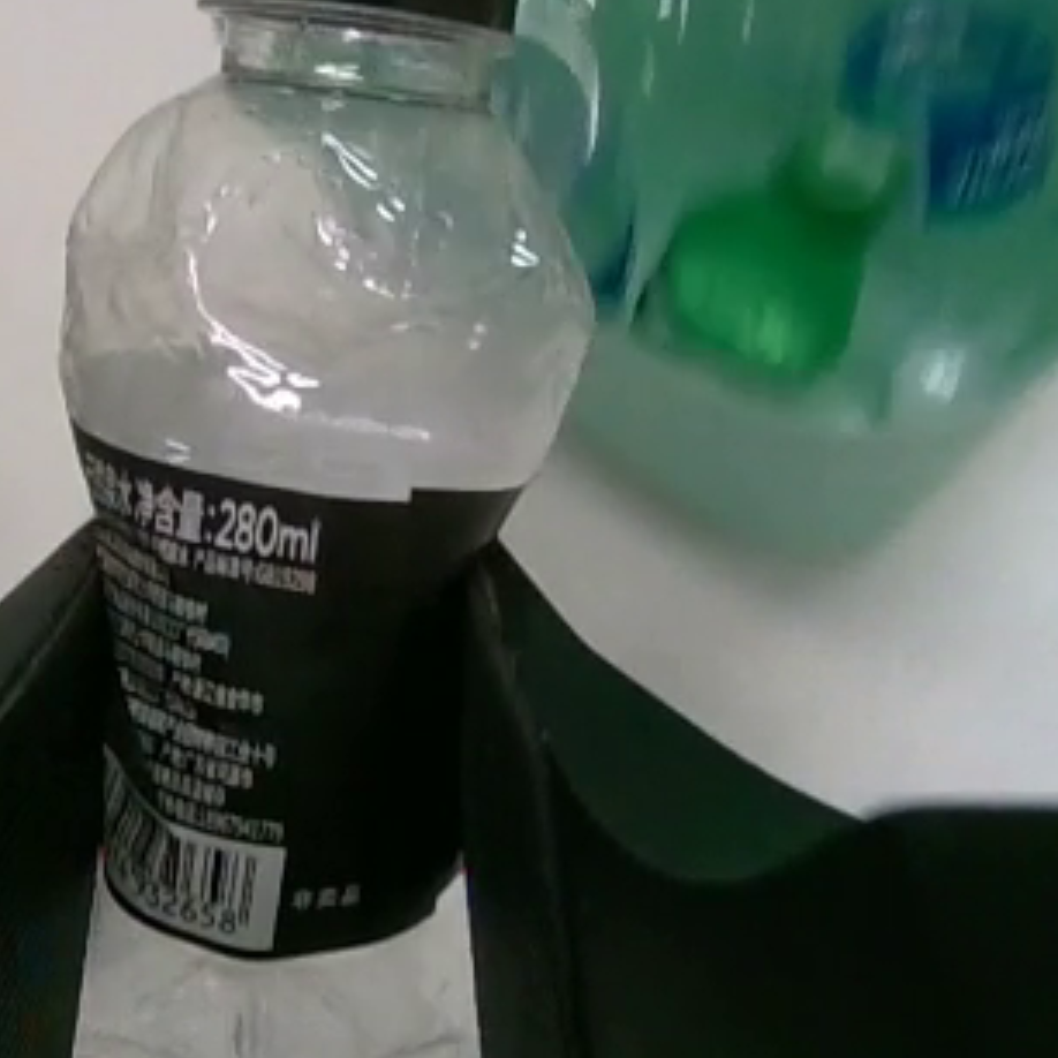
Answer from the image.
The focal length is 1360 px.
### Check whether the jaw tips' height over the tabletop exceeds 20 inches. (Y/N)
N

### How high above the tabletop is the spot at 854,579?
0.0 inches

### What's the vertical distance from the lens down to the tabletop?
19.6 inches

